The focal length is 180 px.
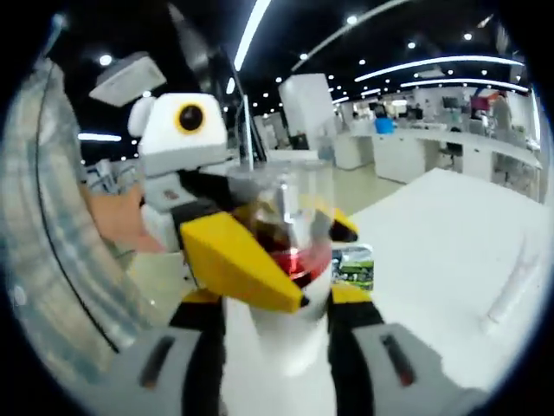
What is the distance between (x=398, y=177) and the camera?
2.29 meters

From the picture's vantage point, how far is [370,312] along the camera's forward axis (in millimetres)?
67

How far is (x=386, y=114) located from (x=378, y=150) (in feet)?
9.04

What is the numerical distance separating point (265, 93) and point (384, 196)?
475.9 centimetres

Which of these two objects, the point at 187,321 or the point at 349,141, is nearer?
the point at 187,321

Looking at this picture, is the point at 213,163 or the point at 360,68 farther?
the point at 360,68

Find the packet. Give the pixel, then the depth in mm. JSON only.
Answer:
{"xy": [353, 265], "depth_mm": 356}

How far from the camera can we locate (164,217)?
0.257ft

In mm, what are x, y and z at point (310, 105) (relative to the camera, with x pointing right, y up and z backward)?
(847, 2579, -4049)

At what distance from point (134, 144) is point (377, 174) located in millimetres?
6114

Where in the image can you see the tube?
(512,290)

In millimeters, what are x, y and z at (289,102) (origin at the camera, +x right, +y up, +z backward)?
(341, 2826, -4349)

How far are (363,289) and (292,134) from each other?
16.957 feet

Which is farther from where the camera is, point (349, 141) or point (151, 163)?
point (349, 141)

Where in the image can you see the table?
(433,243)

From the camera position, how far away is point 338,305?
0.254 ft

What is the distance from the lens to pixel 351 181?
290.2cm

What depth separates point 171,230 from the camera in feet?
0.25

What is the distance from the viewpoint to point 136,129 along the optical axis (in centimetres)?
11.4

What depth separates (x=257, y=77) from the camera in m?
3.82
